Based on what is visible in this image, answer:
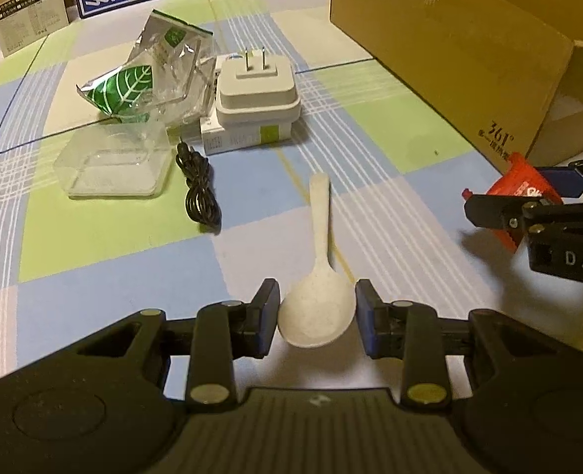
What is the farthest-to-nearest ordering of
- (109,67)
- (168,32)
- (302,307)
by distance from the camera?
1. (109,67)
2. (168,32)
3. (302,307)

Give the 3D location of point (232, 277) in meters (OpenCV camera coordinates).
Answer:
(-0.035, 0.024, 0.219)

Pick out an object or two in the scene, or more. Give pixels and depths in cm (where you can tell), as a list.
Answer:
- clear plastic tray (111, 169)
- white rice spoon (319, 308): 15.9 cm
- checked tablecloth (375, 119): 31.1 cm
- coiled black cable (199, 189)
- white plug adapter (255, 90): 25.1 cm

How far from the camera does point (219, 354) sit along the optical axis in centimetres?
8.0

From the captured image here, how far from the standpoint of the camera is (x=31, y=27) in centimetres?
42.3

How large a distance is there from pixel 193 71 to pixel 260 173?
3.86 inches

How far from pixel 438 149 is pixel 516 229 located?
0.14m

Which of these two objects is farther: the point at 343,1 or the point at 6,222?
the point at 343,1

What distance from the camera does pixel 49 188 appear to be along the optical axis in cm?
26.4

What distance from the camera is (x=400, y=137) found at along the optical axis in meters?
0.30

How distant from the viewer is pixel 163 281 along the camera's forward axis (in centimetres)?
21.7

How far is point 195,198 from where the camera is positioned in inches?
9.22

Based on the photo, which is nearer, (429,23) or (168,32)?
(429,23)

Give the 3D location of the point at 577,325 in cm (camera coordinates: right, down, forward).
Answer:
(18.4, 6.5, 18.6)

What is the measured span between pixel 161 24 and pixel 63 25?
29.9 centimetres

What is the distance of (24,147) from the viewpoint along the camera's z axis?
0.967 ft

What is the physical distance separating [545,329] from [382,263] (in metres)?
0.12

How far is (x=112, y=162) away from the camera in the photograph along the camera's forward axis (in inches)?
10.99
